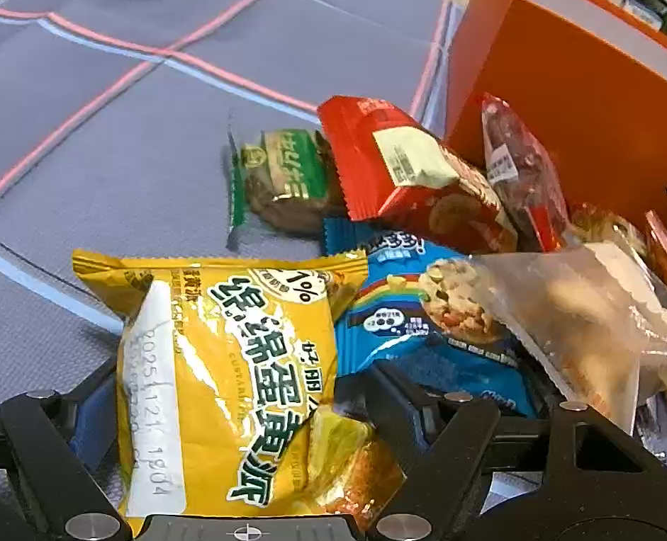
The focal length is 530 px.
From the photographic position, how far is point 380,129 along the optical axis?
8.24 inches

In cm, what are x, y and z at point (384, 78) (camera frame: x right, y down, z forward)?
(3.8, -13.3, 35.2)

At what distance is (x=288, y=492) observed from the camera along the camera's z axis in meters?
0.116

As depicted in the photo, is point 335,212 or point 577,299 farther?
point 335,212

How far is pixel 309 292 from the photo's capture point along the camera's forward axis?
0.453 ft

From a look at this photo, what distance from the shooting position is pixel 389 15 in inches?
17.32

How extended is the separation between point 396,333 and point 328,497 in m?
0.060

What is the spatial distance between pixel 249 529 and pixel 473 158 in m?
0.276

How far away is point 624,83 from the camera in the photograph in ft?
0.804

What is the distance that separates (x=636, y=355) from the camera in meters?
0.159

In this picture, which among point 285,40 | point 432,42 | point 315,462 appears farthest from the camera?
point 432,42

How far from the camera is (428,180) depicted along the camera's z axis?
0.620 ft

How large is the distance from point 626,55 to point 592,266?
13.8 cm

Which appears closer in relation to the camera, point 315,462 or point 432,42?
point 315,462

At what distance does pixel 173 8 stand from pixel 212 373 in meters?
0.324

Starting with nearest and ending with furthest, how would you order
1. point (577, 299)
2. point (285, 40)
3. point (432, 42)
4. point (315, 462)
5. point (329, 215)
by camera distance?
point (315, 462) < point (577, 299) < point (329, 215) < point (285, 40) < point (432, 42)

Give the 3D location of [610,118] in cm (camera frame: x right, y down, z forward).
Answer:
(15.9, -8.2, 26.2)

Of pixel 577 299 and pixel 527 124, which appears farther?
pixel 527 124

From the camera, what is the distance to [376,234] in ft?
0.642

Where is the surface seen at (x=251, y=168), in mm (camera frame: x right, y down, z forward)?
(-35, -44, 224)

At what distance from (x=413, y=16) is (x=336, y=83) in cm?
18.9

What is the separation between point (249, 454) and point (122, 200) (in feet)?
0.472

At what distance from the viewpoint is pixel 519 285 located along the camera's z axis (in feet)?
0.570
